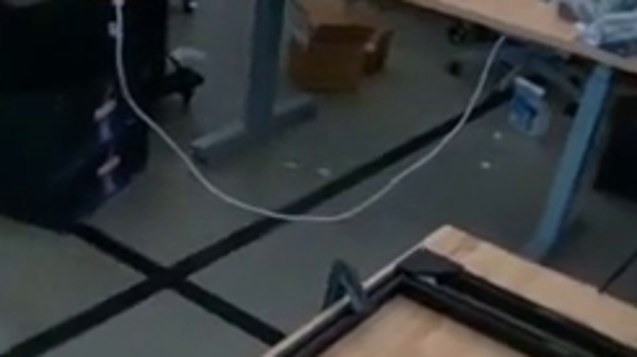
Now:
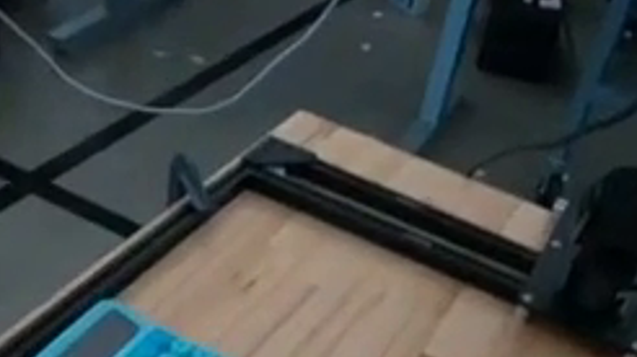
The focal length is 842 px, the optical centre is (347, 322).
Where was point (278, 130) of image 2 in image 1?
[427, 242]
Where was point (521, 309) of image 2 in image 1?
out of view
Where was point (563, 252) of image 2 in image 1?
out of view
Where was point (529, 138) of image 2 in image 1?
out of view
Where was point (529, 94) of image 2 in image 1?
out of view
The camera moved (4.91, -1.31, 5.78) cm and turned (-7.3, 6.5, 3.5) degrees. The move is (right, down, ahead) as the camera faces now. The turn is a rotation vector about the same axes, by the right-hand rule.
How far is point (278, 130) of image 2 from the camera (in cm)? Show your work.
Match in image 1: (427, 242)
Lens distortion: small
With the camera's turn undone = (427, 242) rotated by (7.3, -6.5, -3.5) degrees = (323, 130)
Parallax in x = 323 - 278 = 45 px
Pixels from centre = 323 - 347 = -24 px
Depth = (focal length × move right - pixels from centre × move ahead) / parallax = (842 × 4.91 - (-24) × 5.78) / 45 = (4134.22 - (-138.72)) / 45 = 4272.94 / 45 = 95.0 cm
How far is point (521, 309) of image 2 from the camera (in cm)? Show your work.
Match in image 1: out of view, so can't triangulate
Depth by eye ≈ 79.6 cm
